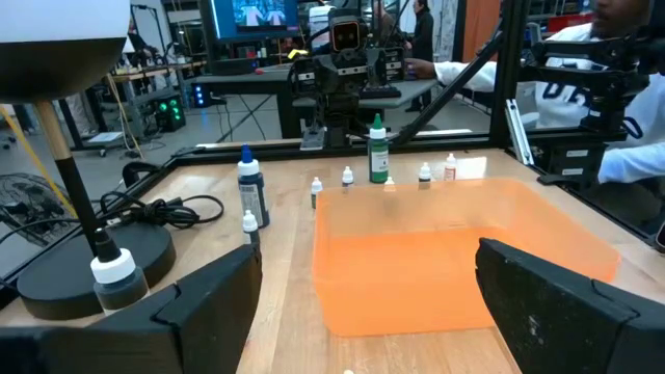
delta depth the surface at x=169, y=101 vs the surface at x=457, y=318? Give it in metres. About 3.378 metres
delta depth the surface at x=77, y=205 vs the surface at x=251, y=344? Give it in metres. About 0.051 metres
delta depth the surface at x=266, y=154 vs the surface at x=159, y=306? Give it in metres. About 0.673 metres
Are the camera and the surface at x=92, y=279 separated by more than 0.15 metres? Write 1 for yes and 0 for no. 1
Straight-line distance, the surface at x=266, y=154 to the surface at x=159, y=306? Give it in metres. About 0.691 metres
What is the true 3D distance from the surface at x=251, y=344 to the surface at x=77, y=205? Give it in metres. About 0.230 metres
